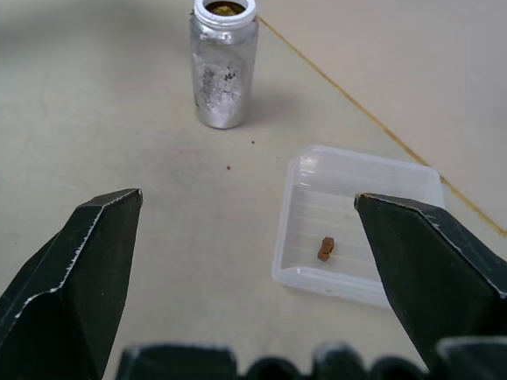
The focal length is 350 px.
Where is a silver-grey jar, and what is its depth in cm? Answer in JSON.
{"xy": [223, 40], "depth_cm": 25.5}
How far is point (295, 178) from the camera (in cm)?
28.5
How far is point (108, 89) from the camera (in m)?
0.346
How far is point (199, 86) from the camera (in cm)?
29.2
